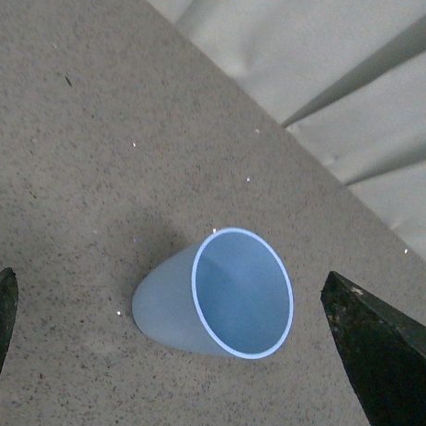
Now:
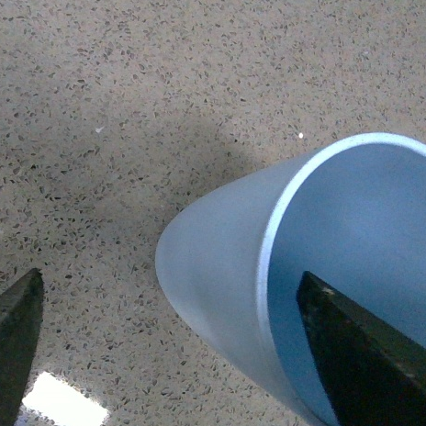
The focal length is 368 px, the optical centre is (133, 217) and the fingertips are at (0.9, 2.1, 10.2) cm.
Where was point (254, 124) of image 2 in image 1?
[186, 224]
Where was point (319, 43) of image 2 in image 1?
[220, 175]
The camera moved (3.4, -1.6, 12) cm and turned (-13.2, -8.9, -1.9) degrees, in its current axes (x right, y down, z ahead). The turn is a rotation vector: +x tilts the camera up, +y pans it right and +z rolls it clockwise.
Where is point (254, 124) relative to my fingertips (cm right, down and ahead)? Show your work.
In image 1: (186, 224)
Lens distortion: small, but the point shifts too little to triangulate reliably
Estimated depth ~ 21.1 cm
Right of the camera = (x - centre x) * depth / focal length = (254 - 133) * 21.1 / 368 = 6.9 cm
Down from the camera = (y - centre y) * depth / focal length = (124 - 217) * 21.1 / 368 = -5.3 cm
Offset = (right, down, depth) - fingertips = (6.9, -5.3, 21.1) - (0.9, 2.1, 10.2) = (6.0, -7.4, 10.9) cm
Between the fingers? no
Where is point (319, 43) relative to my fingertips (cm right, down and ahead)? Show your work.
In image 1: (220, 175)
Lens distortion: small
Without the rotation = (220, 175) rotated by (13.2, 8.9, 1.9) degrees = (293, 85)
Shift in y = 85 - 43 = 42 px
Pixels from centre = 85 - 217 = -132 px
Depth = (focal length * move down - pixels from centre * move ahead) / shift = (368 * (-1.6) - (-132) * 12) / 42 = (-588.8 - (-1584)) / 42 = 995.2 / 42 = 23.7 cm
Right of the camera ~ 12.2 cm
Down from the camera ~ -11.3 cm
Offset = (right, down, depth) - fingertips = (12.2, -11.3, 23.7) - (0.9, 2.1, 10.2) = (11.3, -13.4, 13.5) cm
Between the fingers? no
